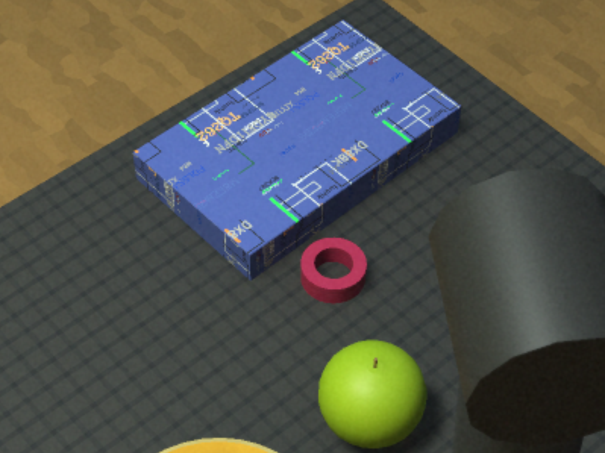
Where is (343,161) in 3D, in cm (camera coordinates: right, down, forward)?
(3.5, -5.5, 112.0)

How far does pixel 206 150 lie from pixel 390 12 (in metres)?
0.276

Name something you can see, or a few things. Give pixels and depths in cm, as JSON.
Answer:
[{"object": "box", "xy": [296, 147], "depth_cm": 112.9}]

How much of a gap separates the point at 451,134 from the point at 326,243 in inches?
7.00

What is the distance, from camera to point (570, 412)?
489 mm

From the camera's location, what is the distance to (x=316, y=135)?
113.8 cm

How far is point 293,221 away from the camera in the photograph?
1.077 m

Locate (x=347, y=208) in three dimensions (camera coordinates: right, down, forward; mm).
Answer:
(39, -16, 1127)

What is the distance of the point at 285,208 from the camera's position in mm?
1086

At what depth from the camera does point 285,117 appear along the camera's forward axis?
1.151 m

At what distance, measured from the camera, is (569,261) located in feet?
1.548

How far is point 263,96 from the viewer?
116.7cm

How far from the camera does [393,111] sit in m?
1.157
